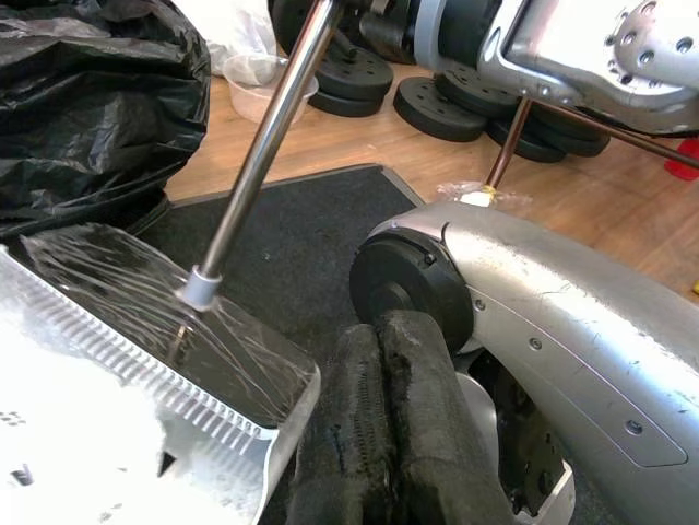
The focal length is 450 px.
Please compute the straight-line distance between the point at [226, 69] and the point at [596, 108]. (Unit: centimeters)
Around 74.1 cm.

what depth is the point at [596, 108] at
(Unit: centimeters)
Around 22.8 cm.

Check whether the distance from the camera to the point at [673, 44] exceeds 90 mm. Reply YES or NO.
YES.

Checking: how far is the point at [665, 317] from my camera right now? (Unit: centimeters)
Around 20.2 cm.

